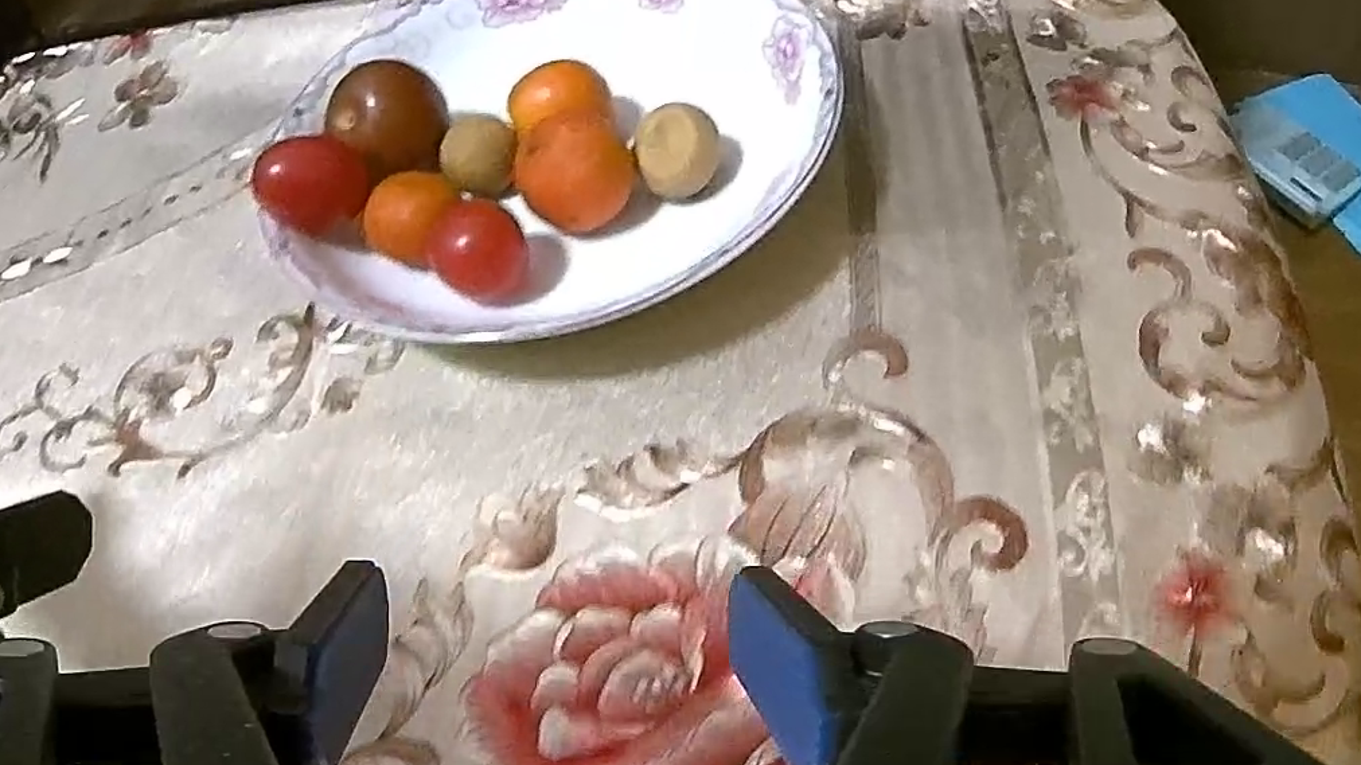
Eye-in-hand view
the floral plate @ <679, 24> distance to camera (inches)	13.2
the orange fruit @ <574, 170> real width (inches)	1.3
the floral plate @ <679, 24>–the orange fruit @ <574, 170> distance (inches)	3.6
the orange fruit @ <574, 170> depth (from camera) (inches)	11.0
